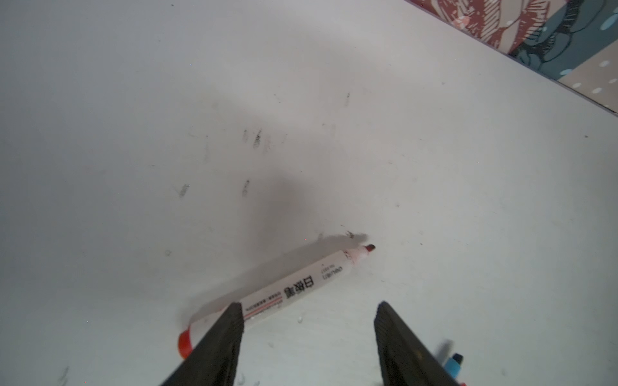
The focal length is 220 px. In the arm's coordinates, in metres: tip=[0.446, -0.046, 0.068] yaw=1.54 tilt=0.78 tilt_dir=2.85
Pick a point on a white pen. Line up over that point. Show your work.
White pen: at (277, 295)
Where the gripper would land: (288, 297)
Offset right in the picture ≈ -0.007 m
Offset up in the picture ≈ 0.001 m
Picture right, in the arm's axes = (cos(yaw), sin(yaw)) = (cos(1.54), sin(1.54)) = (0.031, 1.000)
Picture up, in the arm's axes = (-sin(yaw), cos(yaw)) = (-1.000, 0.031)
Move = offset right · picture right + offset up · picture up = -0.007 · (0.031, 1.000) + 0.001 · (-1.000, 0.031) = (-0.001, -0.007) m
New position = tip + move = (0.446, -0.046) + (-0.001, -0.007) = (0.445, -0.053) m
Length of the move = √((-0.001)² + (-0.007)²) = 0.007 m
Lined up to begin with (within 0.02 m)? 0.007 < 0.02, so yes
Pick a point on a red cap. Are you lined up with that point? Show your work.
Red cap: at (183, 343)
Where the gripper would land: (288, 297)
Offset right in the picture ≈ -0.056 m
Offset up in the picture ≈ -0.020 m
Picture right, in the arm's axes = (cos(yaw), sin(yaw)) = (cos(1.54), sin(1.54)) = (0.031, 1.000)
Picture up, in the arm's axes = (-sin(yaw), cos(yaw)) = (-1.000, 0.031)
Move = offset right · picture right + offset up · picture up = -0.056 · (0.031, 1.000) + (-0.020) · (-1.000, 0.031) = (0.018, -0.057) m
New position = tip + move = (0.446, -0.046) + (0.018, -0.057) = (0.464, -0.103) m
Length of the move = √(0.018² + (-0.057)²) = 0.060 m
Lined up (within 0.02 m)? 0.060 ≥ 0.02, so no
